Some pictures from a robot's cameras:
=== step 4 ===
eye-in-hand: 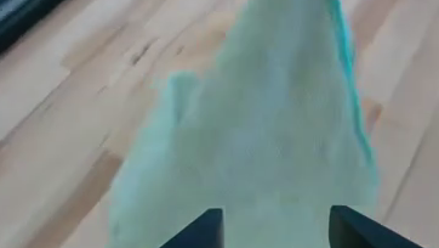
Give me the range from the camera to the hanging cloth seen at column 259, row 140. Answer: Around 365 mm
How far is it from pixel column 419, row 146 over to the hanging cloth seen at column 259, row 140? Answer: Around 146 mm
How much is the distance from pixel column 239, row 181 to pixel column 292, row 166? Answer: Around 50 mm
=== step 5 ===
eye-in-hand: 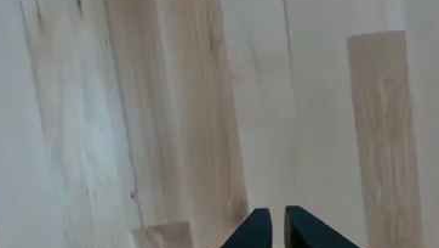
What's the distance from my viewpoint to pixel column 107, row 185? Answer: Around 272 mm
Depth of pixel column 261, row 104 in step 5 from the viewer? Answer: Around 280 mm
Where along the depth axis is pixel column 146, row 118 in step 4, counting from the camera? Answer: Around 396 mm
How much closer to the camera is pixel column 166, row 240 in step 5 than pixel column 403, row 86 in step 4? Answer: 112 mm
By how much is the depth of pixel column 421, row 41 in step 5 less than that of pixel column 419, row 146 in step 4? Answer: 57 mm
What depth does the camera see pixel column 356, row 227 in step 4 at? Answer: Around 86 mm
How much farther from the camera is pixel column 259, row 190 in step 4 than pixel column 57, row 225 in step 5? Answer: 71 mm
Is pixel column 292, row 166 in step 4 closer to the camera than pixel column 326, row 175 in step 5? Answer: No
